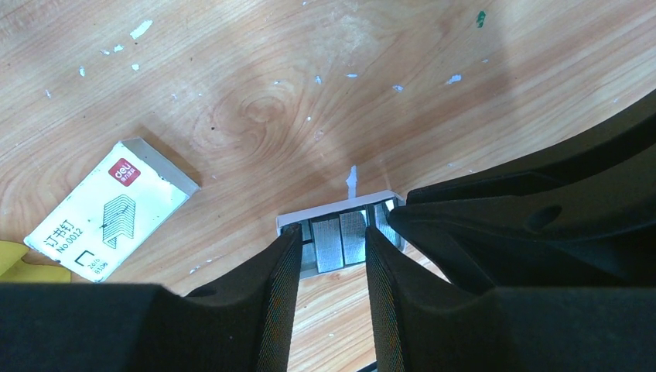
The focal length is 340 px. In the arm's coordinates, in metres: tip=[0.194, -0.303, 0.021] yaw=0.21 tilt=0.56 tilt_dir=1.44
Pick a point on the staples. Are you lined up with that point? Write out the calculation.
Staples: pixel (340, 242)
Where the gripper would land: (332, 230)
Error right in the image ≈ 0.004 m
Error up in the image ≈ -0.006 m
Image right, in the arm's axes = (cos(yaw), sin(yaw)) = (cos(0.21), sin(0.21)) = (0.978, 0.208)
Image up, in the arm's axes = (-sin(yaw), cos(yaw)) = (-0.208, 0.978)
Move = error right × image right + error up × image up = 0.004 × (0.978, 0.208) + (-0.006) × (-0.208, 0.978) = (0.005, -0.005) m
New position = tip + move = (0.194, -0.303) + (0.005, -0.005) = (0.199, -0.308) m
Length of the move = √(0.005² + (-0.005)²) = 0.007 m
Lined up (within 0.02 m)? 0.007 < 0.02, so yes
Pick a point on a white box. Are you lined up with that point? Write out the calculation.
White box: pixel (109, 208)
Where the gripper would land: (332, 230)
Error right in the image ≈ -0.086 m
Error up in the image ≈ 0.018 m
Image right, in the arm's axes = (cos(yaw), sin(yaw)) = (cos(0.21), sin(0.21)) = (0.978, 0.208)
Image up, in the arm's axes = (-sin(yaw), cos(yaw)) = (-0.208, 0.978)
Move = error right × image right + error up × image up = -0.086 × (0.978, 0.208) + 0.018 × (-0.208, 0.978) = (-0.088, 0.000) m
New position = tip + move = (0.194, -0.303) + (-0.088, 0.000) = (0.106, -0.303) m
Length of the move = √((-0.088)² + 0.000²) = 0.088 m
Lined up (within 0.02 m)? 0.088 ≥ 0.02, so no
